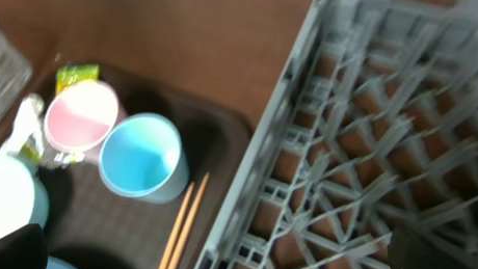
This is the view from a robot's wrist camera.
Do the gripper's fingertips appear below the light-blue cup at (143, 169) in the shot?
yes
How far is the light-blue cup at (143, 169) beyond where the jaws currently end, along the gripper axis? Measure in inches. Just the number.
9.5
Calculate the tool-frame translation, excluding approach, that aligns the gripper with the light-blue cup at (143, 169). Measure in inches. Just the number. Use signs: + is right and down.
(-3.2, 4.9)
